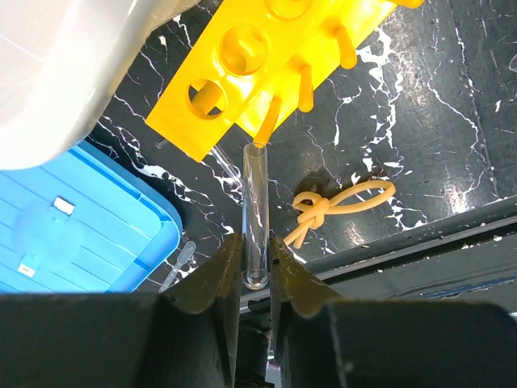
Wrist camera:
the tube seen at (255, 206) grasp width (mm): 12
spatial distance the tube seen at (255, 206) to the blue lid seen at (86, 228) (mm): 290
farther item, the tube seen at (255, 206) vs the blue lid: blue lid
